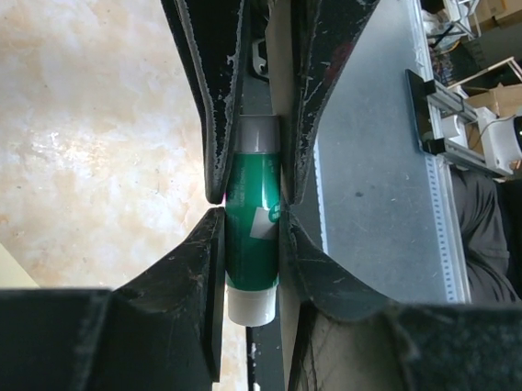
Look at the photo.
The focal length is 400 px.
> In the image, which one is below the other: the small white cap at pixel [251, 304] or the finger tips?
the small white cap at pixel [251, 304]
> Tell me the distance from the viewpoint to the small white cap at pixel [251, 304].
5.4 in
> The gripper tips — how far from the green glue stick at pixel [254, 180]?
1.0 in
